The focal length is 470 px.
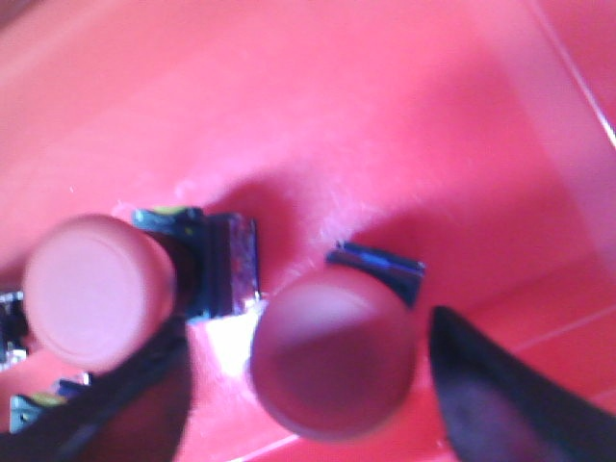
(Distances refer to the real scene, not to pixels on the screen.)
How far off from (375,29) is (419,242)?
0.255ft

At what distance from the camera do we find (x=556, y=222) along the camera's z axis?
15.7 centimetres

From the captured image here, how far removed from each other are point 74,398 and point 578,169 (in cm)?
15.4

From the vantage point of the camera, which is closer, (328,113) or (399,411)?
(399,411)

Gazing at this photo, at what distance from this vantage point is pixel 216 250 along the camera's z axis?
14.9 centimetres

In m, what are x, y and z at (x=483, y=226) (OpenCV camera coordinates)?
(0.061, 0.002, 0.162)

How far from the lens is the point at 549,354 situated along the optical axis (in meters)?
0.15

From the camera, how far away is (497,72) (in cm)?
16.0

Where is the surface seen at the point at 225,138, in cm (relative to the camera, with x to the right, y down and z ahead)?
(-3.1, -3.2, 18.6)

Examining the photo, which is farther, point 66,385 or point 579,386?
point 66,385

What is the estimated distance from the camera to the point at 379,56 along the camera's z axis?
0.17 meters

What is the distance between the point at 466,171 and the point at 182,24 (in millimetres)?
124

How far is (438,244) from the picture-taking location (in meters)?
0.17

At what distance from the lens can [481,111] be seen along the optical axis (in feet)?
0.53

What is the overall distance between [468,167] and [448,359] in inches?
3.45

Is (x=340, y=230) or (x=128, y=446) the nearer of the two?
(x=128, y=446)

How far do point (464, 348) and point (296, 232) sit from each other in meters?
0.10

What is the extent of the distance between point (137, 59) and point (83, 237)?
0.358 ft

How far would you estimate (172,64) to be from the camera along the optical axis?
0.19m

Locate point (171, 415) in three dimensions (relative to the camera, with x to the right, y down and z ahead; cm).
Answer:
(-2.5, 3.7, 9.1)

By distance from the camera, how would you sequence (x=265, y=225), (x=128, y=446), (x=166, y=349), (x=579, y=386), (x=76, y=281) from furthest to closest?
(x=265, y=225) → (x=579, y=386) → (x=76, y=281) → (x=166, y=349) → (x=128, y=446)

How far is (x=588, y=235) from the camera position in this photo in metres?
0.15

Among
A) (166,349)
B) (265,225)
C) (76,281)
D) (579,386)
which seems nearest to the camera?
(166,349)
